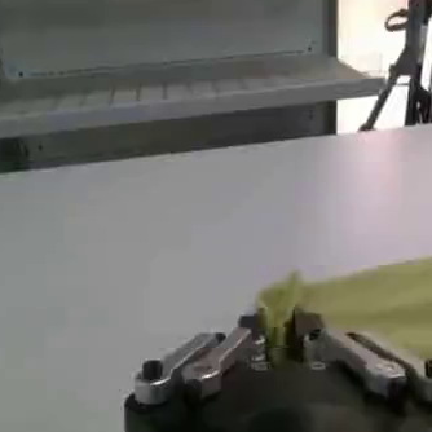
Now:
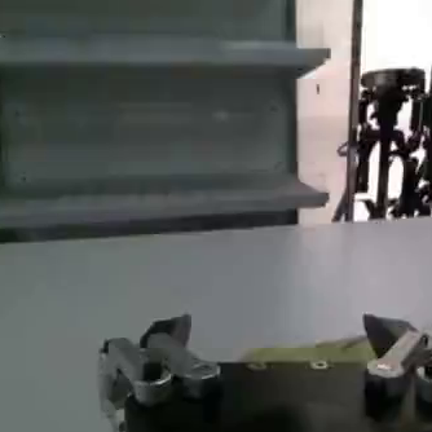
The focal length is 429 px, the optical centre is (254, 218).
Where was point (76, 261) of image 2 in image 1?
[122, 196]
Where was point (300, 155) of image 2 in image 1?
[340, 30]
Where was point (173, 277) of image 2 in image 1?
[266, 218]
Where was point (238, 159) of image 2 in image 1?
[267, 39]
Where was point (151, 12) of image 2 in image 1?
out of view
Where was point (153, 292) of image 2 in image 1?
[248, 247]
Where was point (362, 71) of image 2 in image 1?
out of view
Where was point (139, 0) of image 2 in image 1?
out of view
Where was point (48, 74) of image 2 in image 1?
out of view
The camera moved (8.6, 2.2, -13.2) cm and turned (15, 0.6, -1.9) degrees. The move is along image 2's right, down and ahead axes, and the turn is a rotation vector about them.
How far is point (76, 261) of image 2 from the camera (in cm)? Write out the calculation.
Match in image 1: (122, 196)
Lens distortion: small
Corrected for the turn = (122, 196) rotated by (-15, -0.6, 1.9) degrees = (113, 305)
Parallax in y = 305 - 261 = 44 px
Pixels from centre = 305 - 218 = 87 px
Depth = (focal length * move down - pixels from centre * move ahead) / parallax = (429 * 2.2 - 87 * (-13.2)) / 44 = (943.8 - (-1148.4)) / 44 = 2092.2 / 44 = 47.5 cm
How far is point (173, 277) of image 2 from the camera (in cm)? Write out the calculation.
Match in image 1: (266, 218)
Lens distortion: small
Corrected for the turn = (266, 218) rotated by (-15, -0.6, 1.9) degrees = (260, 333)
Parallax in x = 260 - 173 = 87 px
Pixels from centre = 260 - 254 = 6 px
Depth = (focal length * move right - pixels from centre * move ahead) / parallax = (429 * 8.6 - 6 * (-13.2)) / 87 = (3689.4 - (-79.2)) / 87 = 3768.6 / 87 = 43.3 cm
